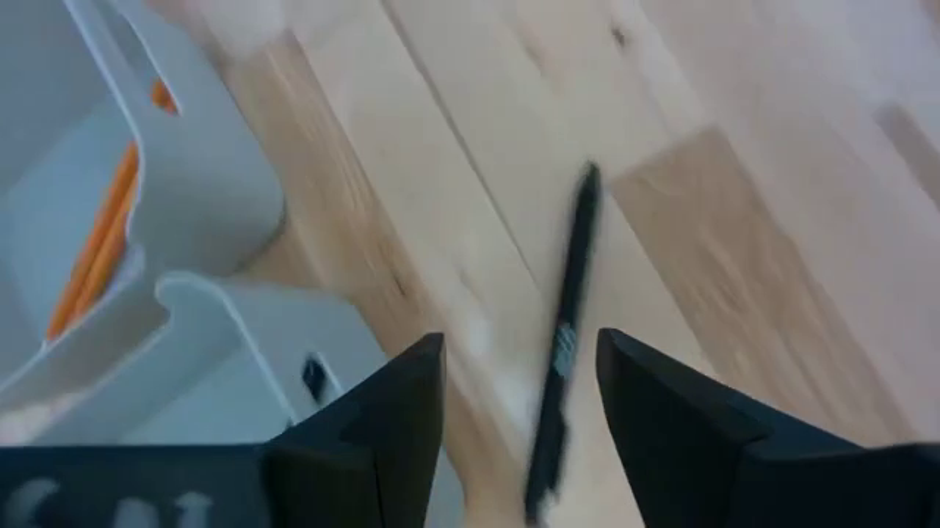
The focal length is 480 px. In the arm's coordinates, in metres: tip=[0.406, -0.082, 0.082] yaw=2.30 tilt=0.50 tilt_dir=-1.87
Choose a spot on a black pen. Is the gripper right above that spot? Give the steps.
Black pen: pixel (570, 294)
Going straight down, the gripper lands at: (558, 331)
Gap right in the image ≈ 0.005 m
Gap up in the image ≈ 0.014 m
Image right, in the arm's axes = (cos(yaw), sin(yaw)) = (cos(2.30), sin(2.30)) = (-0.666, 0.746)
Image up, in the arm's axes = (-sin(yaw), cos(yaw)) = (-0.746, -0.666)
Move = gap right × image right + gap up × image up = 0.005 × (-0.666, 0.746) + 0.014 × (-0.746, -0.666) = (-0.014, -0.006) m
Goal = tip + move = (0.406, -0.082) + (-0.014, -0.006) = (0.392, -0.088) m
Length of the move = √((-0.014)² + (-0.006)²) = 0.015 m
Lined up (within 0.02 m)? 0.015 < 0.02, so yes
